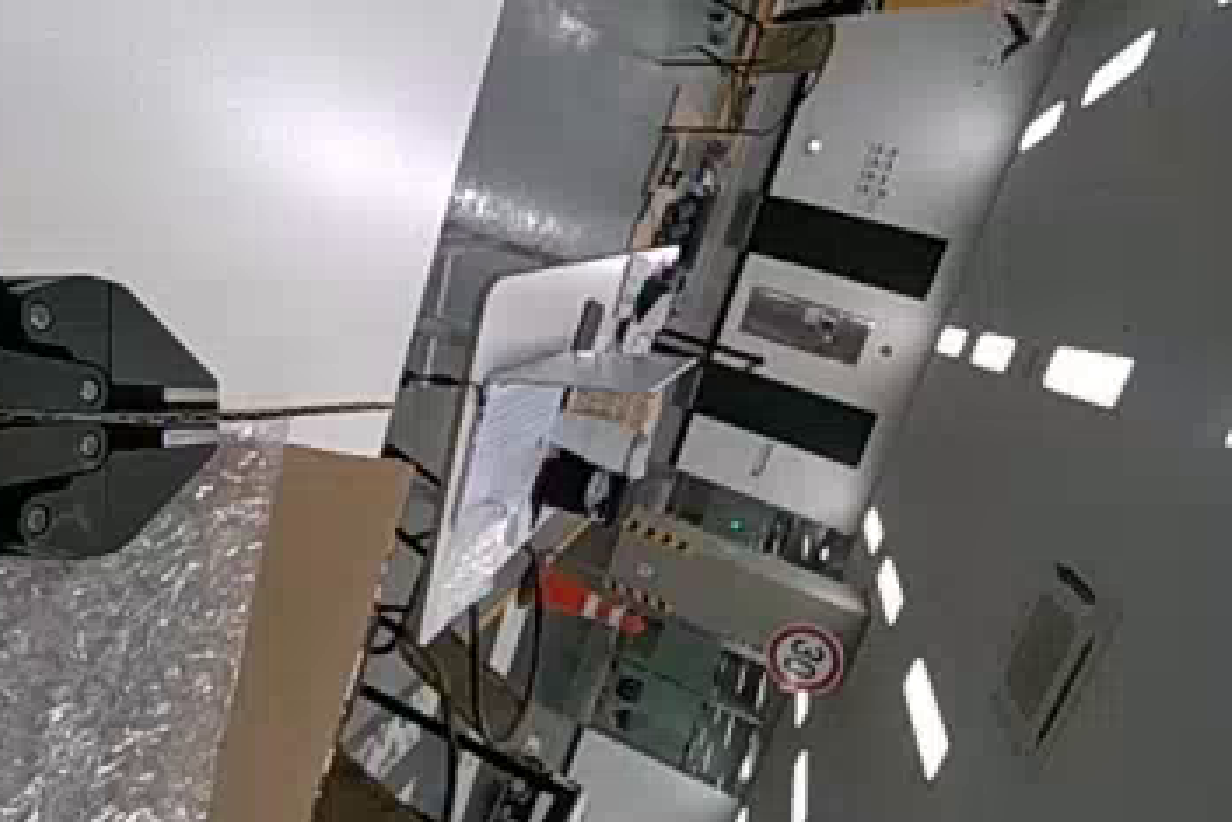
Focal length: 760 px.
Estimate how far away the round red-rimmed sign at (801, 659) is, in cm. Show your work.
Actual span ~ 42.8 cm
Edge pixels: (771, 659), (845, 659)
Span in pixels = 845 - 771 = 74 px
Depth = focal length * actual span / span in pixels = 760 * 42.8 / 74 = 439.6 cm
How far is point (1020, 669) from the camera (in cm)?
381.0
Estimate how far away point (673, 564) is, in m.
7.97
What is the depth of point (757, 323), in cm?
966.6
